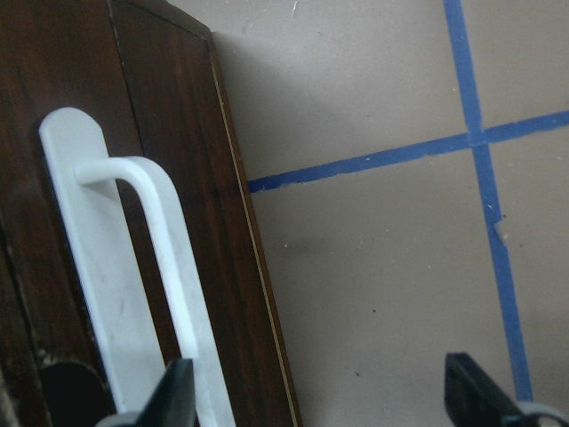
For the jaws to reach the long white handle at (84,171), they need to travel 8.5cm to the left, 7.5cm up and 0.4cm back.
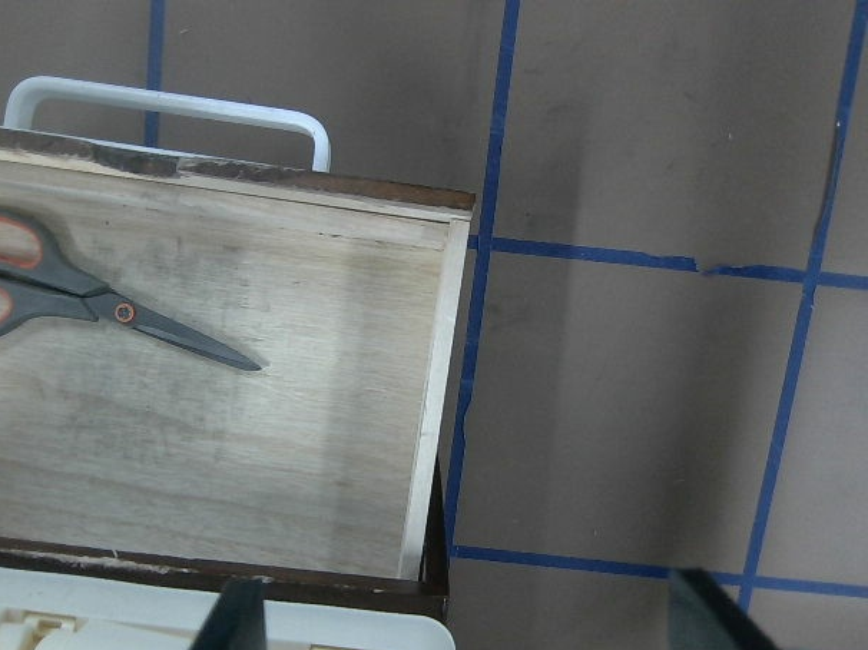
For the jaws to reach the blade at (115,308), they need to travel 18.2cm to the left, 5.8cm up and 22.4cm forward.
